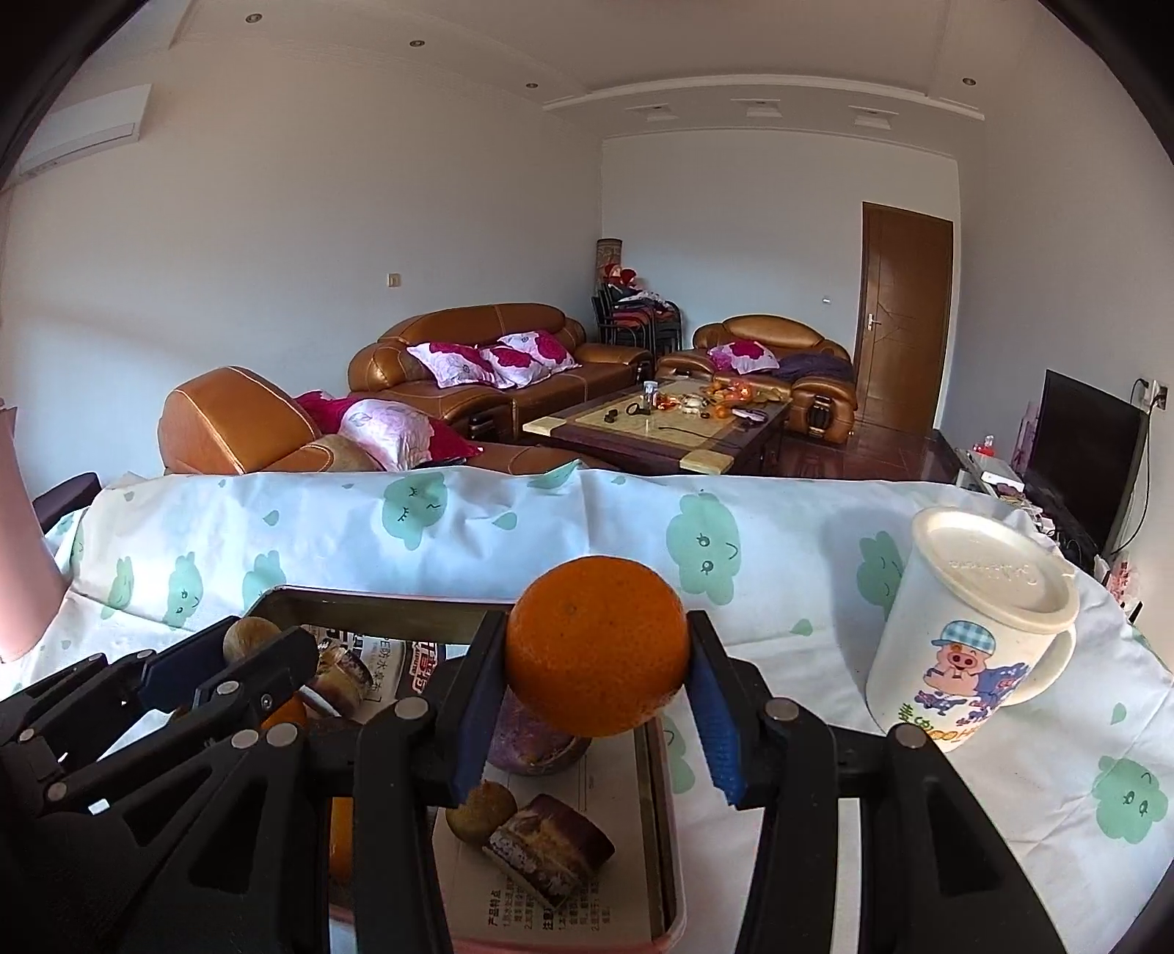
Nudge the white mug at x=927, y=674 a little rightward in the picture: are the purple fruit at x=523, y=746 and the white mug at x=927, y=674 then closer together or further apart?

further apart

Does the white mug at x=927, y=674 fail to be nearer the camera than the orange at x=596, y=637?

yes

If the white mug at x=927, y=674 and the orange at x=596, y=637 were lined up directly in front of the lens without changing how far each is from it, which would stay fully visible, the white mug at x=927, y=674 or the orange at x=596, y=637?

the orange

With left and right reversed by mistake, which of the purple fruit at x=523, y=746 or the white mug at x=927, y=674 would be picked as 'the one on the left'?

the white mug

